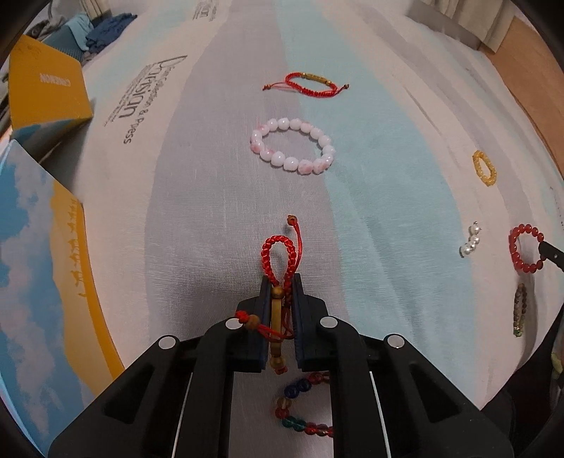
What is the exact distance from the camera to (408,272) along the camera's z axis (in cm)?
14.8

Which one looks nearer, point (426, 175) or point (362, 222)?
point (362, 222)

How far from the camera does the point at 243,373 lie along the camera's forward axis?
0.119 m

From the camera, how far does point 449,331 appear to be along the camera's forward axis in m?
0.131

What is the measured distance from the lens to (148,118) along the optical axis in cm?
19.8

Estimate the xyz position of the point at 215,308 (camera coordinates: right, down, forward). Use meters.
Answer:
(-0.043, 0.051, 0.133)

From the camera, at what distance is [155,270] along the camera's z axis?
13.9cm

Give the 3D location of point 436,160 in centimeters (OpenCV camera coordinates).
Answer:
(18.2, -8.2, 19.5)

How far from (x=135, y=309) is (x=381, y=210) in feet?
0.687

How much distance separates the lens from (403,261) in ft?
0.496

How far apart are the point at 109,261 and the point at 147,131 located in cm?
14.6

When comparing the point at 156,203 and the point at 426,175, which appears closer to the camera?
the point at 156,203

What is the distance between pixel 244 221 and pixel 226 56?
0.309m

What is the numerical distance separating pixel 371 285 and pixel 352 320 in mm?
29

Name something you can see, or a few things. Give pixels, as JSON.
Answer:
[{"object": "multicolour bead bracelet", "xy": [300, 405]}, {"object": "pink-white bead bracelet", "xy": [293, 146]}, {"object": "red cord bracelet", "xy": [280, 257]}]

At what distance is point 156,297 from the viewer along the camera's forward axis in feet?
0.434

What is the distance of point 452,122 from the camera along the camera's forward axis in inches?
9.29

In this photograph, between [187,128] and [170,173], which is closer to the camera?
[170,173]
